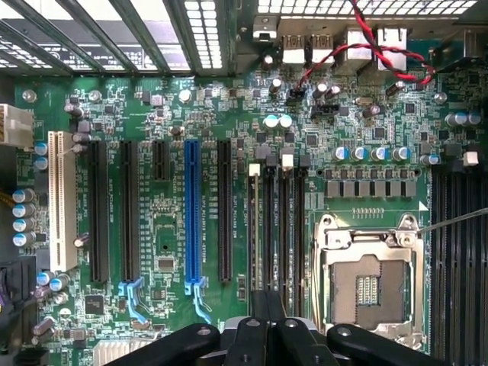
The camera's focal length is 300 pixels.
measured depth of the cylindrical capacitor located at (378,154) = 194 millimetres
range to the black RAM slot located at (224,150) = 188 millimetres
